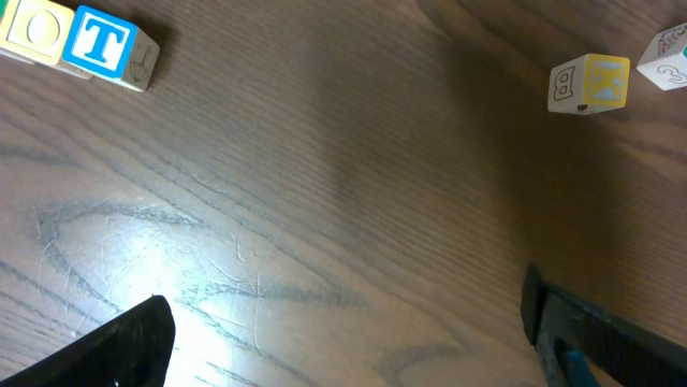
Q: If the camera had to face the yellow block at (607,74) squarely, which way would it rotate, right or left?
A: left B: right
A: B
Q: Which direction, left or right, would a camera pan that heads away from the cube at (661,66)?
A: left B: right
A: A
